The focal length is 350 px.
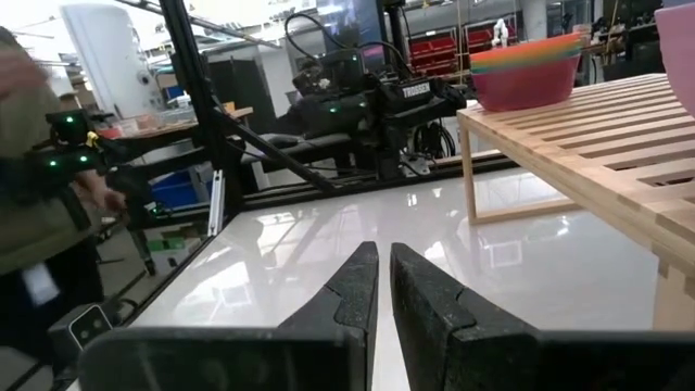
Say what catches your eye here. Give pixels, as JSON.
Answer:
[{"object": "blurred person", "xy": [30, 223]}]

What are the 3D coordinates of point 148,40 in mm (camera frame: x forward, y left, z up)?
(4181, 2447, 1899)

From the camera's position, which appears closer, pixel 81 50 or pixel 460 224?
pixel 460 224

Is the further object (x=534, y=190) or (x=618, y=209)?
(x=534, y=190)

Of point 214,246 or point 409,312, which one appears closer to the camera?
point 409,312

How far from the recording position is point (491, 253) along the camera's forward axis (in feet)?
1.455

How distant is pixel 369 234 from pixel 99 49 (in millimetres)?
4575

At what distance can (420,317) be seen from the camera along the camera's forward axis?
0.070 m

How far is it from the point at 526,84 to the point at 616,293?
9.14 inches

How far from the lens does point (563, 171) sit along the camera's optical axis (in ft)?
0.654

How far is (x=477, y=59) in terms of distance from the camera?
41.5 cm

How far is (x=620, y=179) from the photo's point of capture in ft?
0.541

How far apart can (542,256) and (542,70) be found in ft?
0.696

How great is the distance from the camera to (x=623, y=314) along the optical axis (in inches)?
12.06

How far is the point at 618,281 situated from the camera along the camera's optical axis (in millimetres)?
346

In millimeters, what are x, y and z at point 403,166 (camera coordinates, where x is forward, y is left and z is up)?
(796, -117, 72)

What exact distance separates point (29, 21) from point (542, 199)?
512.3 cm

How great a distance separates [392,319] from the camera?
0.360 metres
